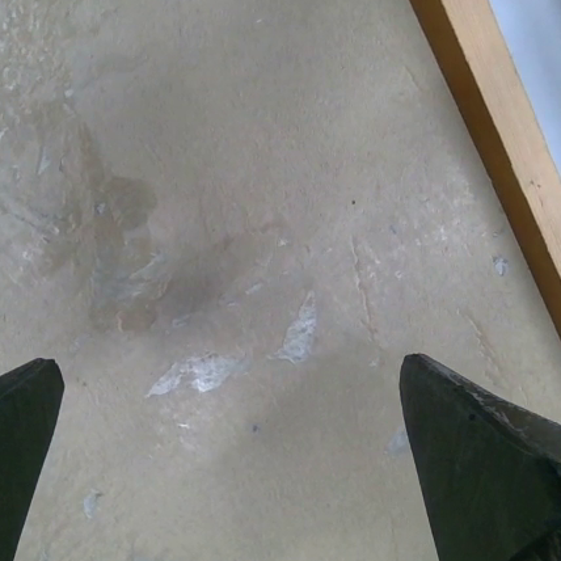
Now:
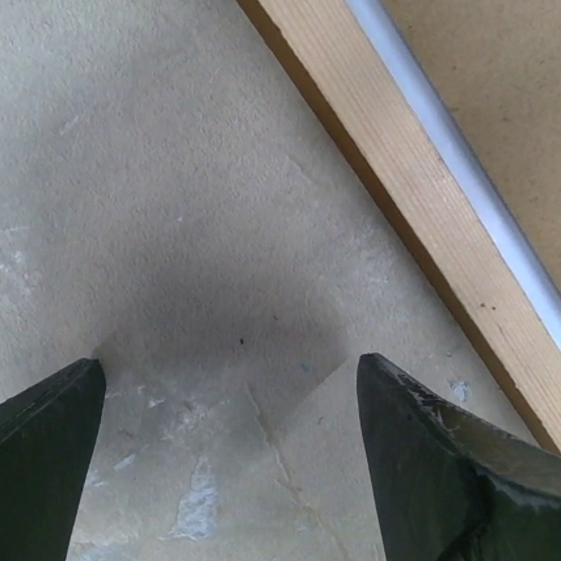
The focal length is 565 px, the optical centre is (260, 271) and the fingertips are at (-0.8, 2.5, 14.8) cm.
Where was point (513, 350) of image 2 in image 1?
[548, 220]
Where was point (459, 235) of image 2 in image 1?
[525, 135]
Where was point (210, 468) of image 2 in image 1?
[314, 302]
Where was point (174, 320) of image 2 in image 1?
[309, 179]
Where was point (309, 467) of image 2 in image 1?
[385, 312]
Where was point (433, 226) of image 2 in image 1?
[511, 129]
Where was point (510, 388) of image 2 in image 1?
[540, 262]
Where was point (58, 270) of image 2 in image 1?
[235, 128]
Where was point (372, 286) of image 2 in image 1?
[449, 173]
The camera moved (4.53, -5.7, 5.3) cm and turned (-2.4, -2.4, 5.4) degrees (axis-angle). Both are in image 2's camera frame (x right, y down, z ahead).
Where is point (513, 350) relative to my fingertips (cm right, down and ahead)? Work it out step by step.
Same point in image 1: (548, 220)
Lens distortion: small
Corrected for the turn = (548, 220) rotated by (2.4, 2.4, -5.4) degrees = (573, 166)
Parallax in y = 166 - 350 = -184 px
Pixels from centre = 166 - 271 = -105 px
Depth = (focal length * move down - pixels from centre * move ahead) / parallax = (565 * (-5.7) - (-105) * 5.3) / (-184) = (-3220.5 - (-556.5)) / (-184) = -2664 / (-184) = 14.5 cm
Right of the camera = (x - centre x) * depth / focal length = (513 - 260) * 14.5 / 565 = 6.5 cm
Down from the camera = (y - centre y) * depth / focal length = (350 - 271) * 14.5 / 565 = 2.0 cm
From the fingertips = (right, down, depth) - fingertips = (6.5, 2.0, 14.5) - (-0.8, 2.5, 14.8) = (7.3, -0.5, -0.3) cm
Is that point where the fingertips would close? no
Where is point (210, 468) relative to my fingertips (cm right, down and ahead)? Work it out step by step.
Same point in image 1: (314, 302)
Lens distortion: small
Corrected for the turn = (314, 302) rotated by (2.4, 2.4, -5.4) degrees = (339, 272)
Parallax in y = 272 - 468 = -196 px
Pixels from centre = 272 - 271 = 1 px
Depth = (focal length * move down - pixels from centre * move ahead) / parallax = (565 * (-5.7) - 1 * 5.3) / (-196) = (-3220.5 - 5.3) / (-196) = -3225.8 / (-196) = 16.5 cm
Right of the camera = (x - centre x) * depth / focal length = (210 - 260) * 16.5 / 565 = -1.5 cm
Down from the camera = (y - centre y) * depth / focal length = (468 - 271) * 16.5 / 565 = 5.8 cm
From the fingertips = (right, down, depth) - fingertips = (-1.5, 5.8, 16.5) - (-0.8, 2.5, 14.8) = (-0.7, 3.3, 1.7) cm
Is that point where the fingertips would close? no
